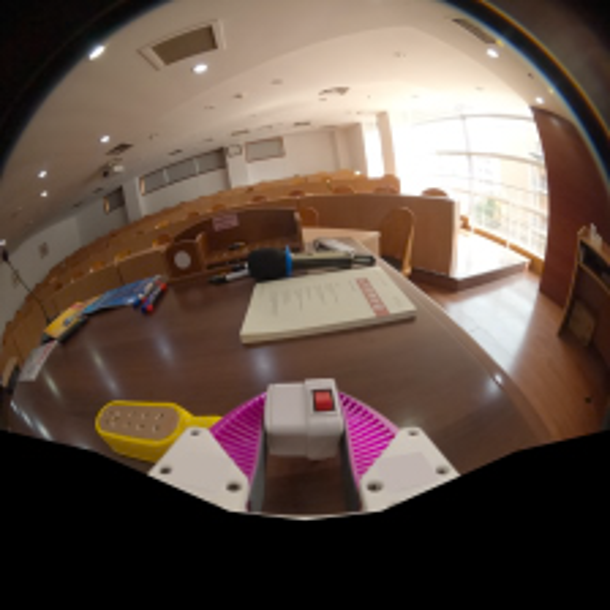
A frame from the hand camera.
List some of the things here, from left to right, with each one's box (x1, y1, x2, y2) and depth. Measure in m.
wooden chair: [152, 234, 172, 248], 3.158 m
wooden desk clock: [166, 210, 302, 283], 0.671 m
white paperback book: [240, 267, 417, 343], 0.380 m
black microphone: [248, 248, 376, 280], 0.484 m
wooden chair: [300, 207, 319, 226], 2.502 m
wooden chair: [379, 207, 414, 275], 1.848 m

